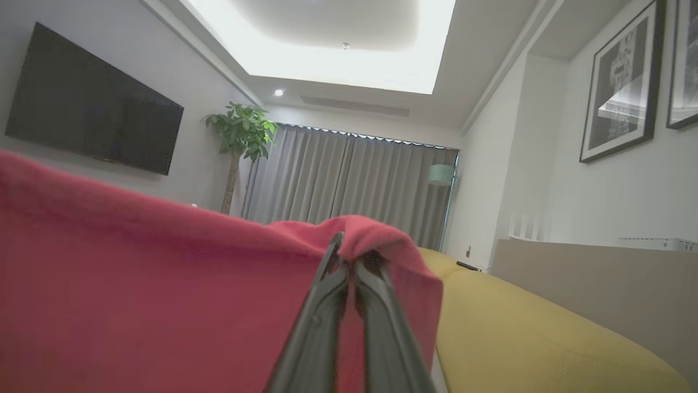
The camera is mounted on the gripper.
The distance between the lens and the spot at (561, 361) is 492 mm.
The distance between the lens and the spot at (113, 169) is 2155 mm.
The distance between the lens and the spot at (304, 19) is 2408 mm.
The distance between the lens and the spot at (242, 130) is 3156 mm.
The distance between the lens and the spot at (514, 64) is 1967 mm.
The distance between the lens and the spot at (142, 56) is 2194 mm.
